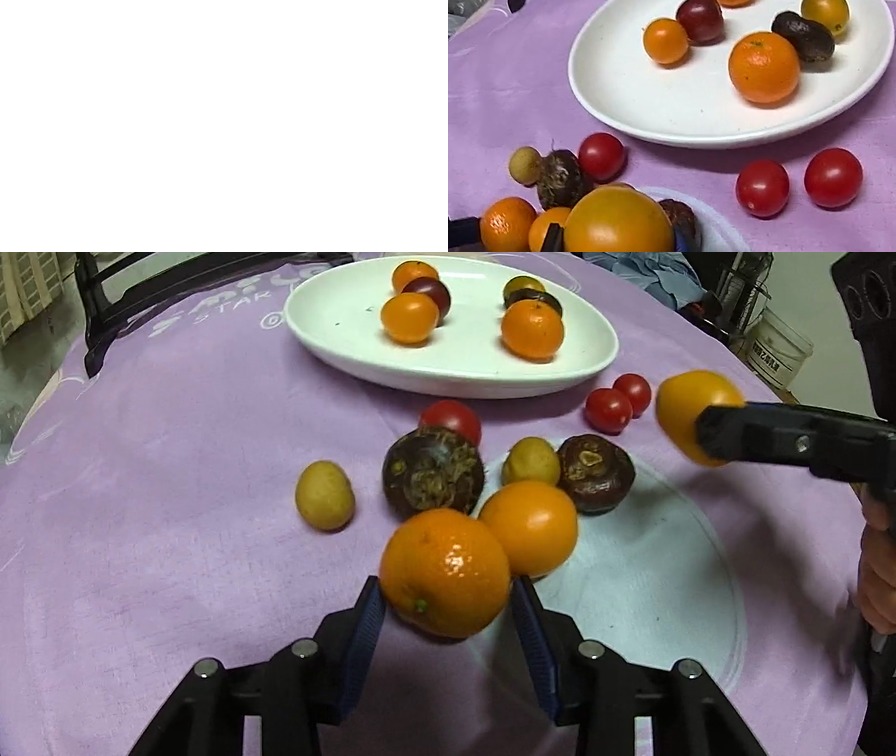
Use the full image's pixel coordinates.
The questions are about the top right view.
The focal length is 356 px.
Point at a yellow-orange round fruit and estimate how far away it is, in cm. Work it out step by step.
Position in the image: (619, 240)
Edges: (564, 241), (674, 241)
Apparent span = 674 - 564 = 110 px
True span ≈ 3.6 cm
Depth = focal length · true span / apparent span = 356 · 3.6 / 110 = 11.7 cm
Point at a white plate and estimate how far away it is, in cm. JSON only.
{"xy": [866, 89], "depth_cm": 15.7}
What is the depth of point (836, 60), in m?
0.212
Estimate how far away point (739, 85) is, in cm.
20.7
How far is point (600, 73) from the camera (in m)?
0.288
